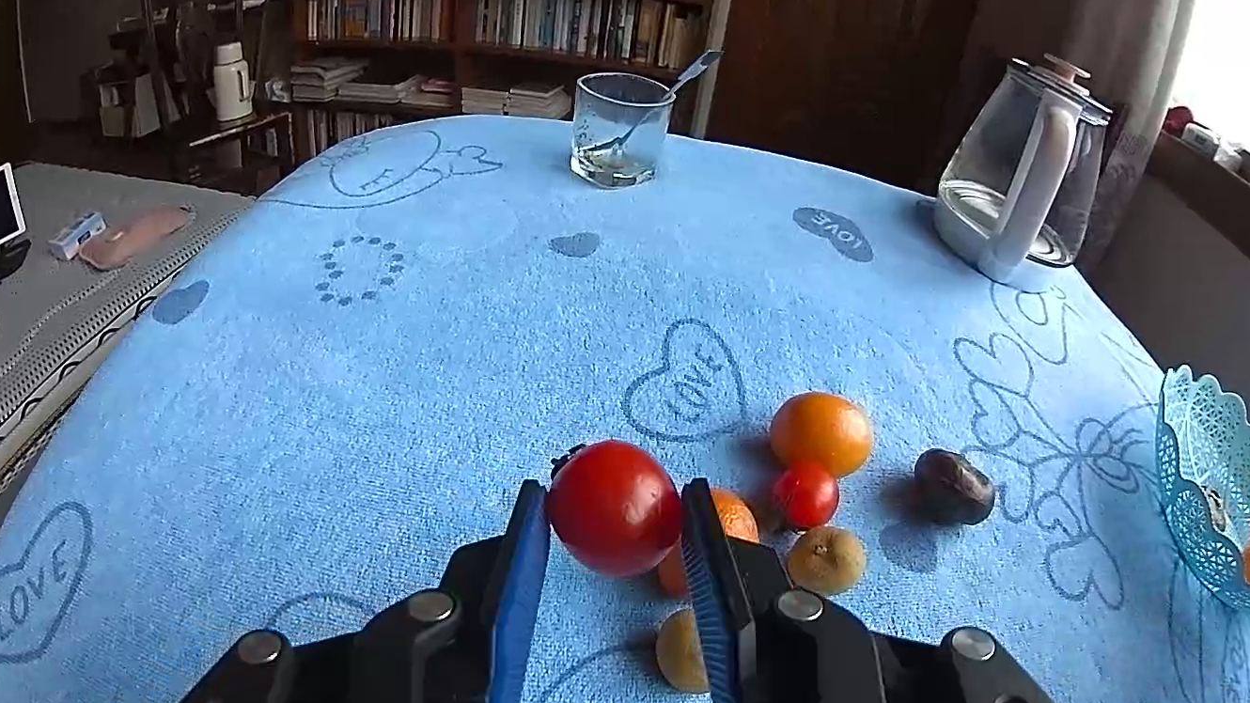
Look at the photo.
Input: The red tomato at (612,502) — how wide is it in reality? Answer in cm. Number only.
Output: 2.6
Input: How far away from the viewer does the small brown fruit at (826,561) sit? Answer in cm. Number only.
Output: 18.6
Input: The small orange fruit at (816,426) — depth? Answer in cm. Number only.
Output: 22.4
